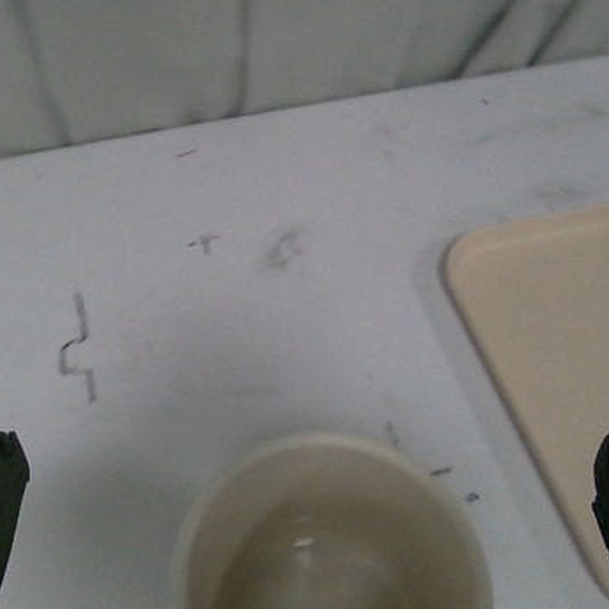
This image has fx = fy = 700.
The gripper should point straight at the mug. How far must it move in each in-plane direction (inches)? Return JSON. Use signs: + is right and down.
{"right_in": 1.4, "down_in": 7.0}
